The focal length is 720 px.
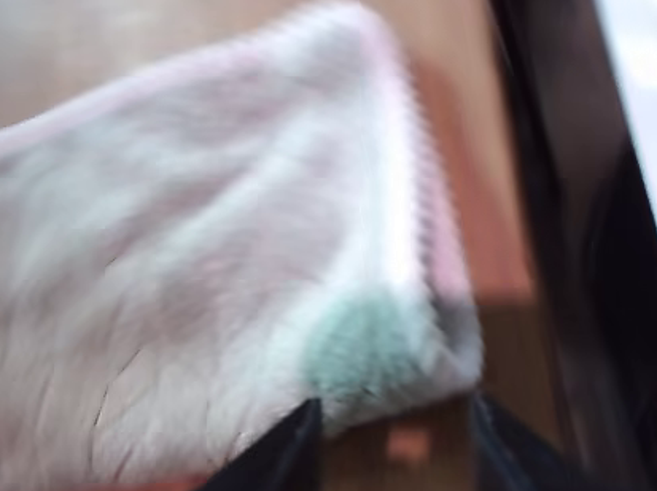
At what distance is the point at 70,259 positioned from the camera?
26.6 cm

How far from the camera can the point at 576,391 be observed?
0.624ft

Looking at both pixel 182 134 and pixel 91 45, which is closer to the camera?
pixel 182 134

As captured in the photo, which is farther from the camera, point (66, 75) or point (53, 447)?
point (66, 75)

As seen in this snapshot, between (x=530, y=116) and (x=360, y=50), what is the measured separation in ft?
0.194

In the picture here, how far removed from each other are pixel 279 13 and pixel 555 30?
0.101 m

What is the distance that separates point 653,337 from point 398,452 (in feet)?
0.252

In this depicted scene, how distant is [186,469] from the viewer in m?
0.219

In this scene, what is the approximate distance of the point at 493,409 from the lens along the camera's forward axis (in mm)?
121

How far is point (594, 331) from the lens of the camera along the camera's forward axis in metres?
0.193

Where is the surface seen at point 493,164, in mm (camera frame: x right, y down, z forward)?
(51, -25, 219)

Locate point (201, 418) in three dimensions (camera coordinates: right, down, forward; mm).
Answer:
(-39, 53, 221)

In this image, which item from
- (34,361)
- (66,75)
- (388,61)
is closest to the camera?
(388,61)

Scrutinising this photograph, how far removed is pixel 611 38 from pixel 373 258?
100mm

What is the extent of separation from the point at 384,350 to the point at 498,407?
7.8 centimetres

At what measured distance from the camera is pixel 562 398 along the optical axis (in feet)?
0.628

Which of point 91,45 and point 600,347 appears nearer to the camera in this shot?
point 600,347

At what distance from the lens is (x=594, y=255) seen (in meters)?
0.200

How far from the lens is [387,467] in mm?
204

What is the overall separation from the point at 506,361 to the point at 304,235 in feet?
0.242

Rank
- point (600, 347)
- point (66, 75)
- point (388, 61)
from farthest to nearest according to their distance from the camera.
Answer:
point (66, 75) > point (388, 61) > point (600, 347)

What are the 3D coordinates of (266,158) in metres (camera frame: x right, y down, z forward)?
(-0.021, -0.029, 0.243)

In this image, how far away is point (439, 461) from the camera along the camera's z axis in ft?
0.651
